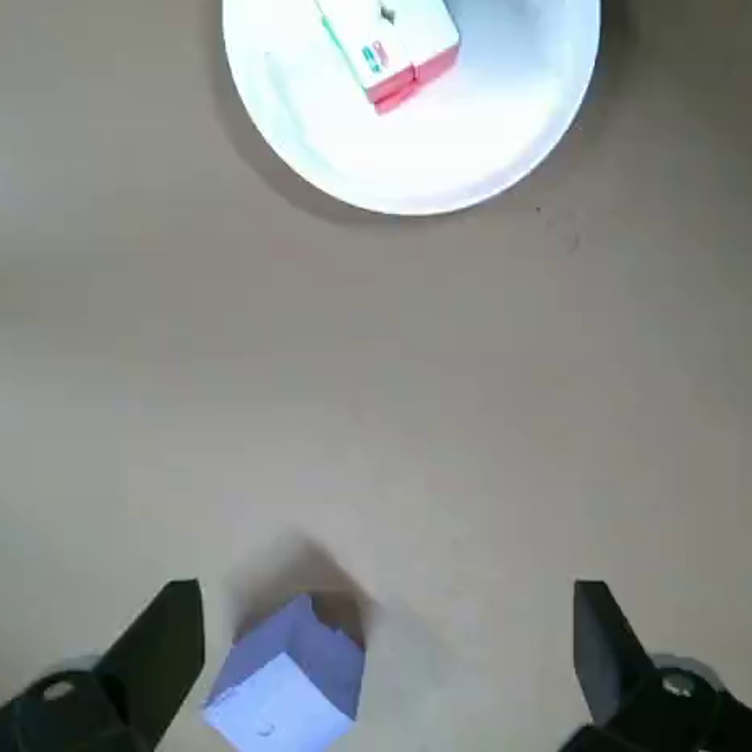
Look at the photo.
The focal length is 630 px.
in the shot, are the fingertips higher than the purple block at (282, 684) yes
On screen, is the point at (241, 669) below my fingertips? yes
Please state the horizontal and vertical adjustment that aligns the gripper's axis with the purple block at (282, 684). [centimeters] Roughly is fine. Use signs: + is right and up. -7, -13
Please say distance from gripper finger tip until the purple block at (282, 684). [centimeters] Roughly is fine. 21
